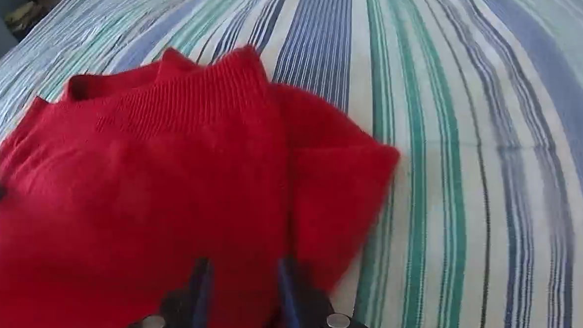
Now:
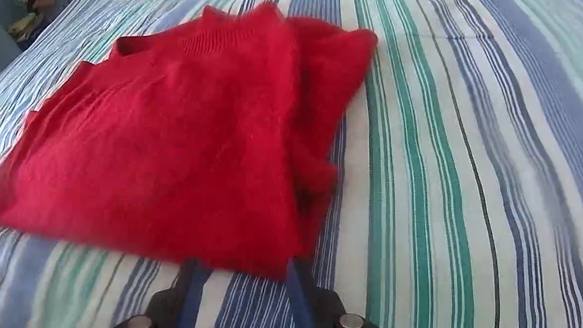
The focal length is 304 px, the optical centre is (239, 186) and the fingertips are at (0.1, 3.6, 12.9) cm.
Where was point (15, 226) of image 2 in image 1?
out of view
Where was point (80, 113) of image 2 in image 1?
[26, 177]
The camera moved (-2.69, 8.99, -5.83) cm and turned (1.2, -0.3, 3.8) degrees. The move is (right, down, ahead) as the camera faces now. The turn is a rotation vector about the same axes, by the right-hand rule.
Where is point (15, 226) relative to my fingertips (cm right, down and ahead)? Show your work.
In image 1: out of view, so can't triangulate
Estimated depth ≈ 23.2 cm
Right of the camera ≈ -21.6 cm
Down from the camera ≈ 3.8 cm
From the fingertips = (right, down, depth) - fingertips = (-21.6, 3.8, 23.2) - (0.1, 3.6, 12.9) = (-21.7, 0.2, 10.3) cm
Would closing now pinch that exact spot? no
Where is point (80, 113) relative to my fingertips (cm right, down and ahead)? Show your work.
In image 1: (26, 177)
Lens distortion: too large to triangulate
Estimated depth ≈ 27.0 cm
Right of the camera ≈ -16.1 cm
Down from the camera ≈ -7.3 cm
From the fingertips = (right, down, depth) - fingertips = (-16.1, -7.3, 27.0) - (0.1, 3.6, 12.9) = (-16.2, -10.9, 14.1) cm
Would closing now pinch that exact spot? no
